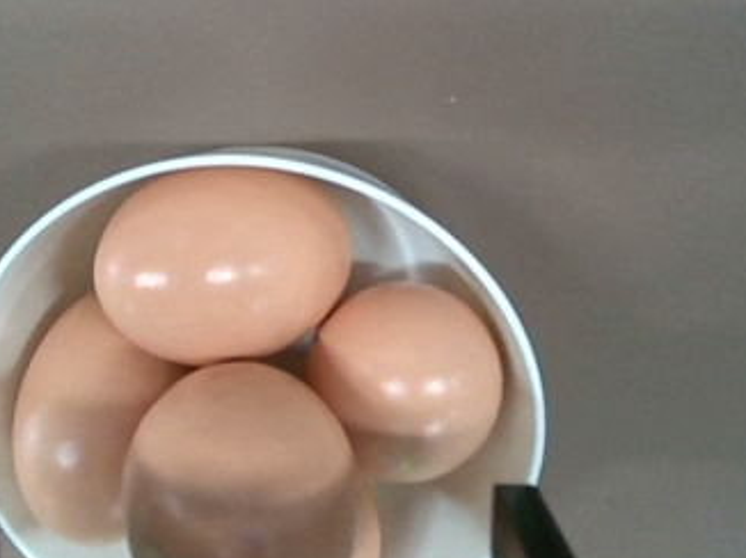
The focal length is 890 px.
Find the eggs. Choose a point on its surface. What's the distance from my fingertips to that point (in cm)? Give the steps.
Where the fingertips would meet: pixel (251, 506), depth ≈ 16.4 cm
Eggs: pixel (239, 511), depth ≈ 15.0 cm
Ahead = object depth - fingertip depth = 15.0 - 16.4 = -1.4 cm
Right of the fingertips ≈ -0.1 cm
Down from the fingertips ≈ -0.4 cm
Straight-line distance = √(ahead² + right² + down²) = √((-1.4)² + (-0.1)² + (-0.4)²) = 1.5 cm
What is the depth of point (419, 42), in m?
0.198
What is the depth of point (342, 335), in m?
0.180
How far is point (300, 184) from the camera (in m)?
0.181
